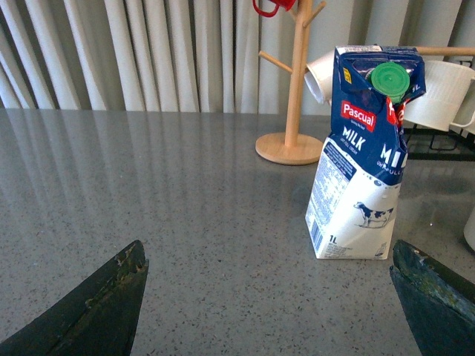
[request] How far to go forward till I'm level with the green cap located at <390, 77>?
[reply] 161 millimetres.
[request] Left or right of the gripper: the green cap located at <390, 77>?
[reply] Right.
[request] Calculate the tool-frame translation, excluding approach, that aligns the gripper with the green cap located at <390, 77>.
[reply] Right by 110 millimetres; up by 26 millimetres.
